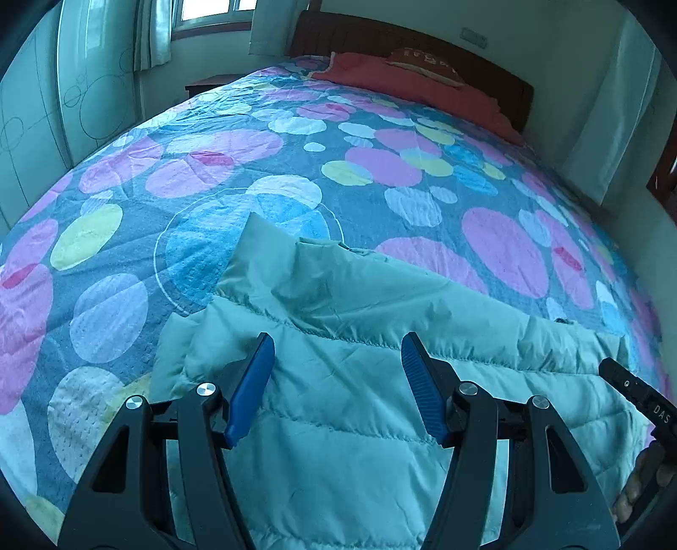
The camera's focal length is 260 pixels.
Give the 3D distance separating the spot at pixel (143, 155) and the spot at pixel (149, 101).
198.6 centimeters.

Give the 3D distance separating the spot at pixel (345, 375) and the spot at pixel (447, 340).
6.2 centimeters.

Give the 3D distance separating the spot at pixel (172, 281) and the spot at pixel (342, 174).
23.9 centimeters.

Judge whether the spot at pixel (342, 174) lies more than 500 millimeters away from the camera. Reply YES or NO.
NO.

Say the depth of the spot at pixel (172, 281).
16.8 centimeters.

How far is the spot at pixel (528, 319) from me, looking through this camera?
15.2 centimeters.

